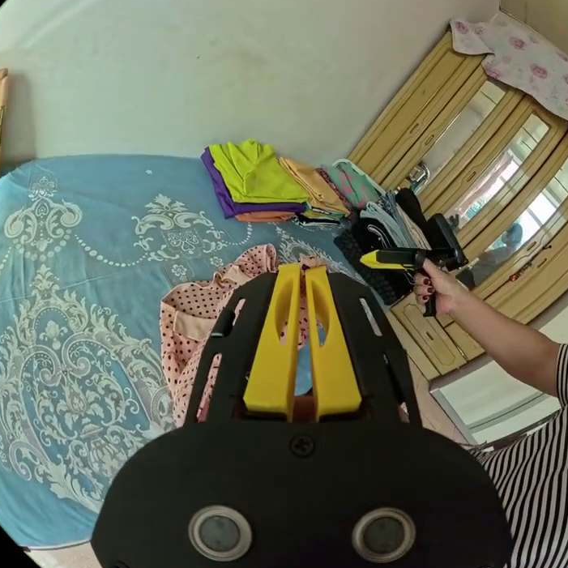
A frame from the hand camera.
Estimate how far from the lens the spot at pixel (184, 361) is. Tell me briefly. I'd estimate 423 millimeters.
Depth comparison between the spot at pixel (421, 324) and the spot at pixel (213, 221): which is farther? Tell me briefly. It's the spot at pixel (421, 324).
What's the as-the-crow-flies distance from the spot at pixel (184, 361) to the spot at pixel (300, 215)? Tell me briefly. Estimated: 813 millimeters.
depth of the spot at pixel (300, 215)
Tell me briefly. Somewhere near 1024 millimeters.
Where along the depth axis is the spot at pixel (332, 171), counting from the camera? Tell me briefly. It's 1290 millimeters away.
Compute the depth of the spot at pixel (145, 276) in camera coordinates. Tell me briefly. I'd say 499 millimeters.
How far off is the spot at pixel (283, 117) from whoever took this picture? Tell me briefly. I'd say 1053 millimeters.
